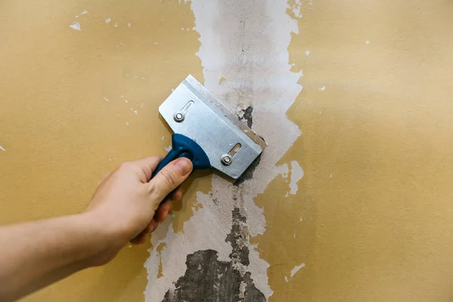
- the camera and the blue plastic handle seen at (186, 152) more than 120 cm apart? Answer yes or no.
= no
- the camera and the putty knife more than 30 cm apart? Answer yes or no.
= yes
- the camera and point (121, 21) more than 30 cm apart? Answer yes or no.
= yes
- the camera and point (321, 152) more than 40 cm apart? Answer yes or no.
= yes
- the camera and point (159, 28) more than 75 cm apart? Answer yes or no.
= no
- the camera and point (205, 115) more than 80 cm apart? Answer yes or no.
= no
- How far do you reckon the blue plastic handle seen at (186, 152) is from point (159, 28) in centimetres? Just the number.
= 18.7
- Next, the distance between the putty knife seen at (208, 131) and point (121, 21). In centimetres, please. Just the number.
= 20.8
